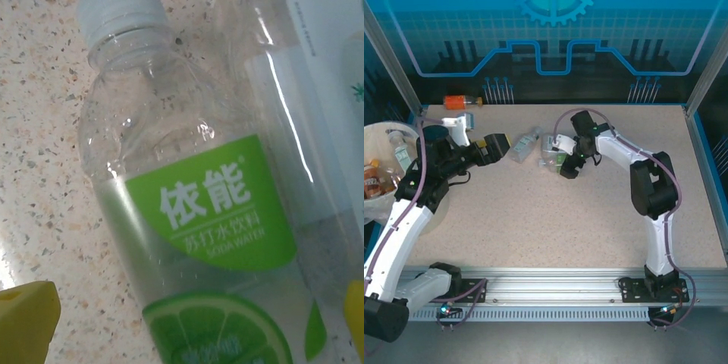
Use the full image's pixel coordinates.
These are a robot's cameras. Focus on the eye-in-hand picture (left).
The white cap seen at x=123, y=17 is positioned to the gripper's left.
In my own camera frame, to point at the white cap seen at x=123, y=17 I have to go up.
